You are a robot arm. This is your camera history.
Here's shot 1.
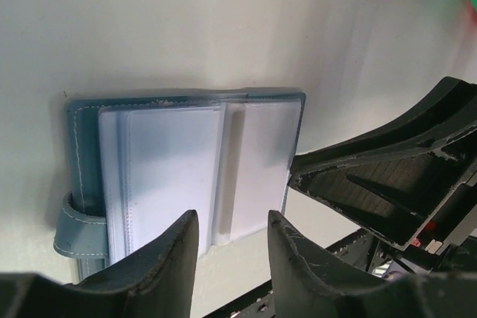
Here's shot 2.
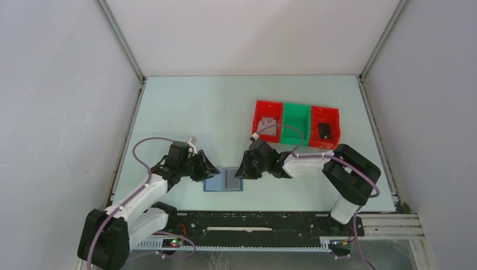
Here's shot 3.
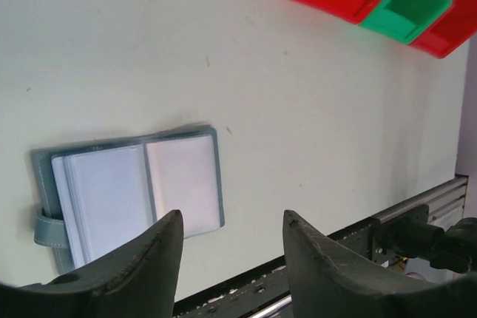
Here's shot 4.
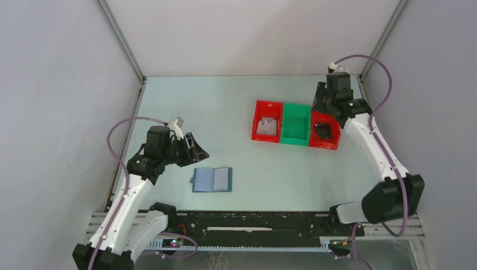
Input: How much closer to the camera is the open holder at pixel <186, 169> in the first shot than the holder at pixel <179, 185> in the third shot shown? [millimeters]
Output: 123
